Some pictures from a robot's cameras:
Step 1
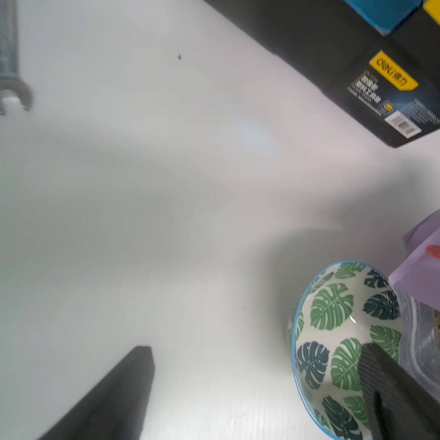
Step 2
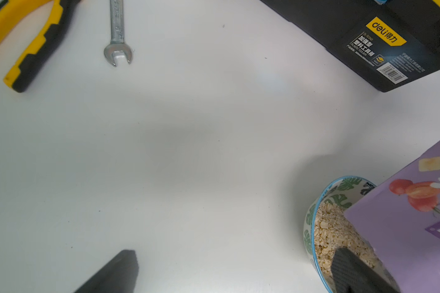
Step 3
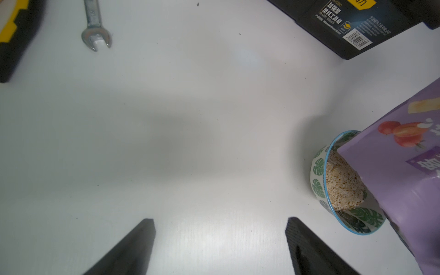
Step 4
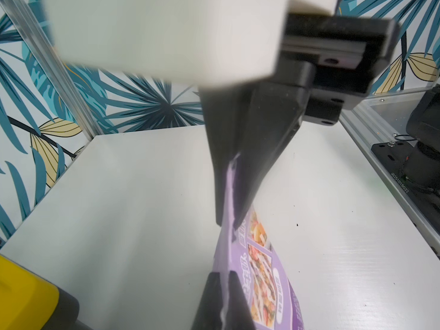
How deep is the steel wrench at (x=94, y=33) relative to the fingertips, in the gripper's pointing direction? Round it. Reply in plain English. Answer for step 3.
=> Approx. 14 centimeters.
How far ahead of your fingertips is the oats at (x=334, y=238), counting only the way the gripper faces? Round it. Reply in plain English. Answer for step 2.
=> I'd say 10 centimeters.
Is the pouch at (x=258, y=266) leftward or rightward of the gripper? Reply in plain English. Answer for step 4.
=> From what I can see, right.
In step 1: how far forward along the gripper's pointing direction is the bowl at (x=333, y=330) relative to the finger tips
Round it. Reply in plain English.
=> 11 centimeters forward.
